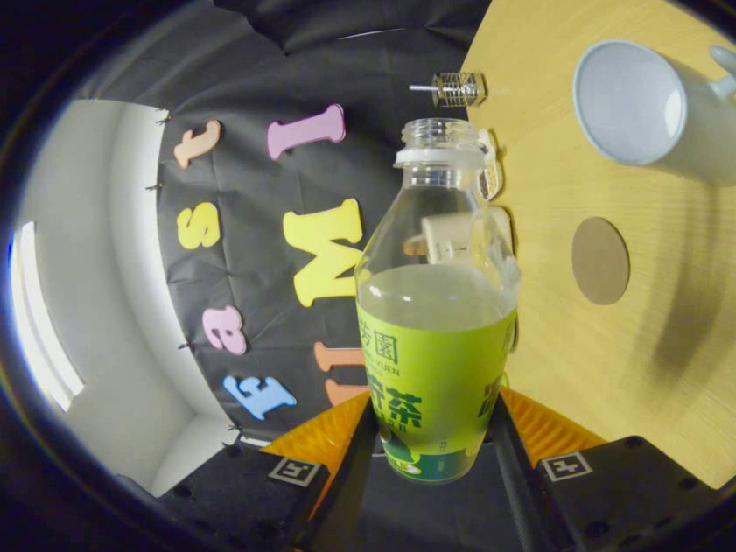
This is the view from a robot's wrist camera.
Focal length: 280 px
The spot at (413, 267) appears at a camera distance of 0.082 metres.
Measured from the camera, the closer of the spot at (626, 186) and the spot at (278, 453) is the spot at (278, 453).
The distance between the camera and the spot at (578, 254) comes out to 0.283 metres.
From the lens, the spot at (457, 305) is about 0.078 metres away.
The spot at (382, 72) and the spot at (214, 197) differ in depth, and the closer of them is the spot at (382, 72).
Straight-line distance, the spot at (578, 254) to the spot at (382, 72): 0.845 metres.
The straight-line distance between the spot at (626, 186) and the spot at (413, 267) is 0.247 metres.
